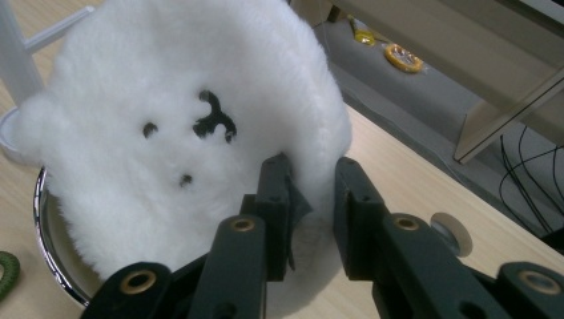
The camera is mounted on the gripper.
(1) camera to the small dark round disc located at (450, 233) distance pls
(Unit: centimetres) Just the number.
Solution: 31.9
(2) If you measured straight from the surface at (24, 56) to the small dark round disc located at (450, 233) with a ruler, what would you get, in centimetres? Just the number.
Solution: 39.8
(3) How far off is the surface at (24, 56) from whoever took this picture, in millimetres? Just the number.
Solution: 171
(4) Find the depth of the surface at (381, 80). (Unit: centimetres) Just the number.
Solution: 193.1
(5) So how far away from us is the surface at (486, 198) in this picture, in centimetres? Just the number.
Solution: 149.0
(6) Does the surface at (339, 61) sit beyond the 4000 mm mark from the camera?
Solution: no
